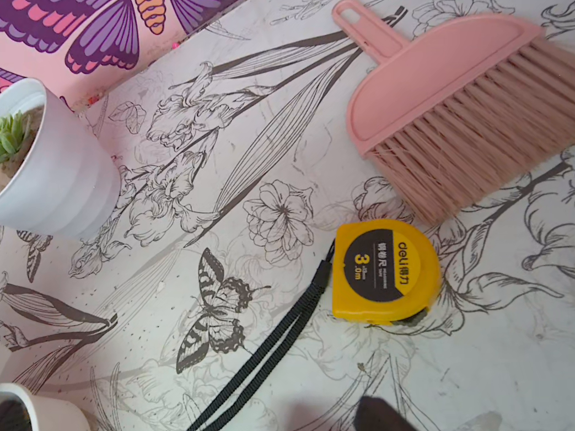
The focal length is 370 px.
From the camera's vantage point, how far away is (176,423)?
0.845ft

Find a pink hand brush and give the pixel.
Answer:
(471,103)

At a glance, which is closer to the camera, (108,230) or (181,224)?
(181,224)

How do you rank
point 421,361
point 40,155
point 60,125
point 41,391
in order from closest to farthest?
point 421,361
point 40,155
point 60,125
point 41,391

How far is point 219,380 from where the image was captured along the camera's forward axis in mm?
260

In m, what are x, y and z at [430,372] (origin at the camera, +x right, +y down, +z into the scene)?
(0.072, 0.079, 0.229)

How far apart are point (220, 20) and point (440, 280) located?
323 millimetres

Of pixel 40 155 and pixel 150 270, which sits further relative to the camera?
pixel 150 270

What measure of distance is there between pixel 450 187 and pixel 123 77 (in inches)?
16.03

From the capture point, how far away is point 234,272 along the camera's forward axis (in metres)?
0.29

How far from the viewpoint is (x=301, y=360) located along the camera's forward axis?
0.25m

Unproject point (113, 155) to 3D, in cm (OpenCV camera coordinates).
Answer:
(-19.7, -6.5, 38.8)

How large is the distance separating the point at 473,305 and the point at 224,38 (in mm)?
314

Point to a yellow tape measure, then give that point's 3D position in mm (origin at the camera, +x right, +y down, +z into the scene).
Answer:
[386, 273], at (50, 29, 227)

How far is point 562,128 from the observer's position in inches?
9.68

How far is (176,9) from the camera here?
1.365 ft

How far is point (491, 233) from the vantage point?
24.5cm

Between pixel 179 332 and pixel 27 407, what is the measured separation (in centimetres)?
11.6

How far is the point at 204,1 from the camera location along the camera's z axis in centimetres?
42.0
